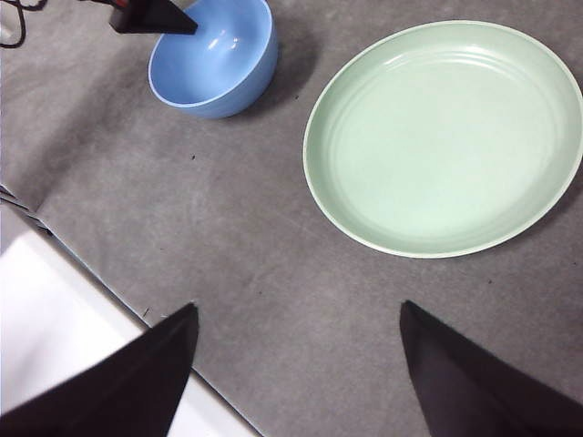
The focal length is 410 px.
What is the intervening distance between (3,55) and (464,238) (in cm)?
73.9

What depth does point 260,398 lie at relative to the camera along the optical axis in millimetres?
310

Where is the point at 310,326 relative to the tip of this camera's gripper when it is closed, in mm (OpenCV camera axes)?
(8, 55, 193)

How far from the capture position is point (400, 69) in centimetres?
36.0

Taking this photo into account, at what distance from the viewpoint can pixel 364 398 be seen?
284 mm

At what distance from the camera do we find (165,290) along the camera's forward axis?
0.376 m

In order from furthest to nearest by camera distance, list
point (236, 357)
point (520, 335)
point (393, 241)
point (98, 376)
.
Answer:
point (236, 357) > point (393, 241) > point (520, 335) > point (98, 376)

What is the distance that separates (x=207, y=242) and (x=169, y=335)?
28.4 centimetres

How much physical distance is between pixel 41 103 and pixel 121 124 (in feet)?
0.548

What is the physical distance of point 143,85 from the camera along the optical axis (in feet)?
1.622

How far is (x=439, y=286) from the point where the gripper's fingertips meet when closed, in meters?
0.197

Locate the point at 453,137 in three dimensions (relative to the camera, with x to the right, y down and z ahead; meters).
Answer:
(0.122, -0.064, 0.327)

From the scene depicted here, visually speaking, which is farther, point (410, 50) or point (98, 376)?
point (410, 50)

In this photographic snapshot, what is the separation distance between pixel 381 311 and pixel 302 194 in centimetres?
12.1

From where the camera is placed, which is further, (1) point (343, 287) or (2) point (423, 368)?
(1) point (343, 287)

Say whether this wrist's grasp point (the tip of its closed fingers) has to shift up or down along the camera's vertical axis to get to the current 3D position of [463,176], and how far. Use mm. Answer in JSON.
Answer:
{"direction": "up", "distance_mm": 61}

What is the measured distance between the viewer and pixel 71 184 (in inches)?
18.75

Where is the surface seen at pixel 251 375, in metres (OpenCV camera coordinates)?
(-0.036, 0.123, 0.319)

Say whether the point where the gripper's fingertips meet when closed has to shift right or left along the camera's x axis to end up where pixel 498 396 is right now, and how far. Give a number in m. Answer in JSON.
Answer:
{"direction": "right", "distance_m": 0.035}

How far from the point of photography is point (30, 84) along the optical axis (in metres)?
0.587

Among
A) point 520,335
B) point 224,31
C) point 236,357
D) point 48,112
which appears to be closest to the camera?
point 520,335

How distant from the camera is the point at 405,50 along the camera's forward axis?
1.167 ft

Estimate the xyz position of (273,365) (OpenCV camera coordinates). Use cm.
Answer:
(-1.9, 11.4, 31.5)

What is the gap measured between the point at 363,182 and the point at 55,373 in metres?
0.332

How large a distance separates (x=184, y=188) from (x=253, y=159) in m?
0.078

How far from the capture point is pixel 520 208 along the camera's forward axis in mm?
285

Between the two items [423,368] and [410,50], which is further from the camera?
[410,50]
